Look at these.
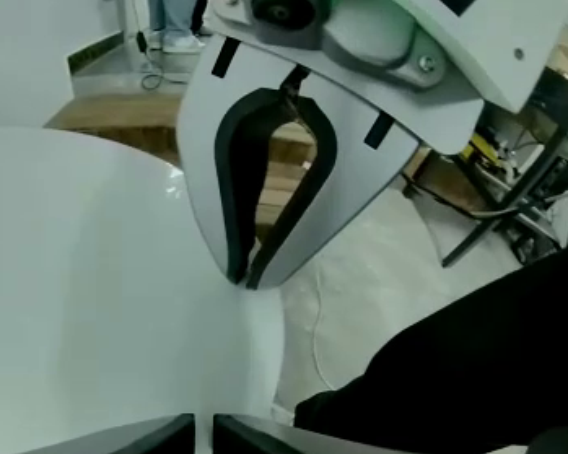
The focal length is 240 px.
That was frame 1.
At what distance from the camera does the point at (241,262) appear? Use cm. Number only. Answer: 11.9
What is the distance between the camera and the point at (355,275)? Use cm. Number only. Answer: 84.7
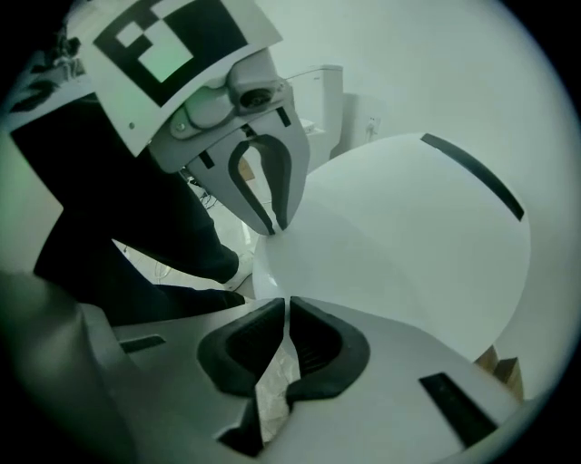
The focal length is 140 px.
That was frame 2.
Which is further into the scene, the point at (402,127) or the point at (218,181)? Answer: point at (402,127)
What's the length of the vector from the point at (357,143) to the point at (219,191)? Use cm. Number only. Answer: 86.9
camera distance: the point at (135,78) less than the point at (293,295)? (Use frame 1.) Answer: No.
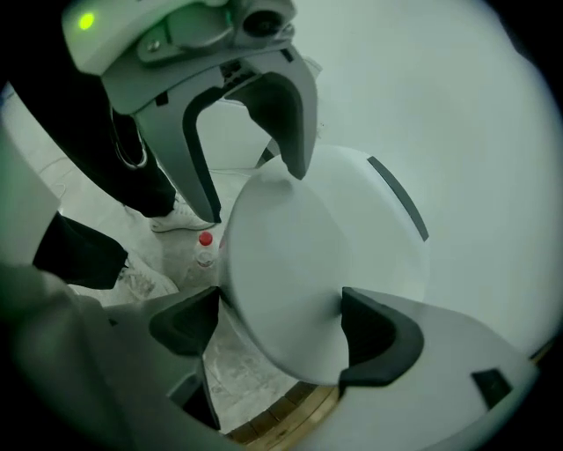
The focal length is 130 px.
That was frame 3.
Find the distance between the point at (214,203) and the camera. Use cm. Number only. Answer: 8.8
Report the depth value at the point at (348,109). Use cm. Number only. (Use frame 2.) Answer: 58.9
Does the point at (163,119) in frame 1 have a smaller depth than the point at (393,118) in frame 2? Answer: No.
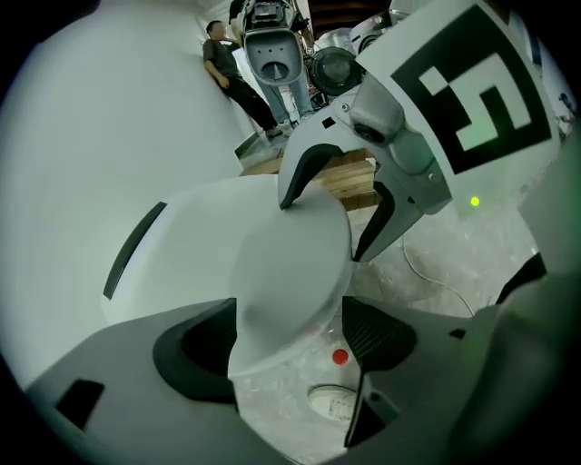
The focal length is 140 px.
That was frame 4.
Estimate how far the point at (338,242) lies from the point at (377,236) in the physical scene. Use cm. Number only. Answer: 3.6
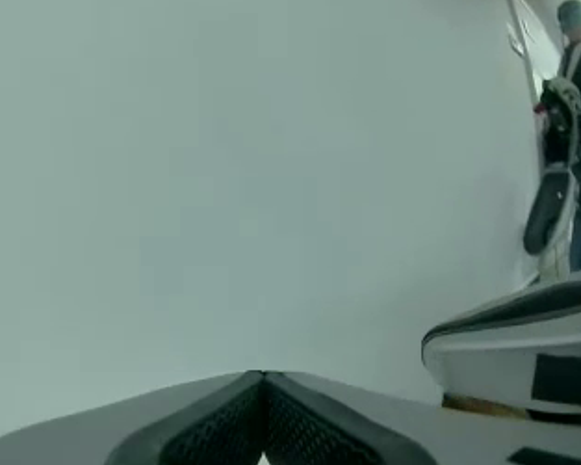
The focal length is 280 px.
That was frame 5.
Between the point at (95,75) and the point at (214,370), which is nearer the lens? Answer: point at (95,75)
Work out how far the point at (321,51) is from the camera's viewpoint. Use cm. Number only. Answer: 58.8
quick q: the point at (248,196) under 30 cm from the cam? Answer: No.
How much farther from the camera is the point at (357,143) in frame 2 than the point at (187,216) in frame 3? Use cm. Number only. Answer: 23.1
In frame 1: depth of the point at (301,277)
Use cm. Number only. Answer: 76.4
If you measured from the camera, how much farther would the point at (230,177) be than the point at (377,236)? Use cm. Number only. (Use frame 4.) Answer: 90.8
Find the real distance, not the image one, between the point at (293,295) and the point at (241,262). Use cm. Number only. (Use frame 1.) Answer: 62.0
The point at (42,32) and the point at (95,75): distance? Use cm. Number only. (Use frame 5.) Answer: 13.4
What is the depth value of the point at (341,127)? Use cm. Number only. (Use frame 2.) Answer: 63.3
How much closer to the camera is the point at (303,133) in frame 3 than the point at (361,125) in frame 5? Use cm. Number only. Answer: 55.9
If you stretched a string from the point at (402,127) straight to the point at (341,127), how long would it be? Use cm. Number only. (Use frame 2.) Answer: 33.1
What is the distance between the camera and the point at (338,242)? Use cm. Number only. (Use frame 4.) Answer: 12.4
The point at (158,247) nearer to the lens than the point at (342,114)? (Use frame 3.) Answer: Yes.
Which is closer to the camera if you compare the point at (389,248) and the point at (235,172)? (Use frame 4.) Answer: point at (389,248)
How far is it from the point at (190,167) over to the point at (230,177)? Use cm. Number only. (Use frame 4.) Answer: 38.5
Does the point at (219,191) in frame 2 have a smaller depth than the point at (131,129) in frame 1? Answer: Yes.
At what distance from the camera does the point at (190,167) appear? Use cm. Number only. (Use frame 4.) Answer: 65.2
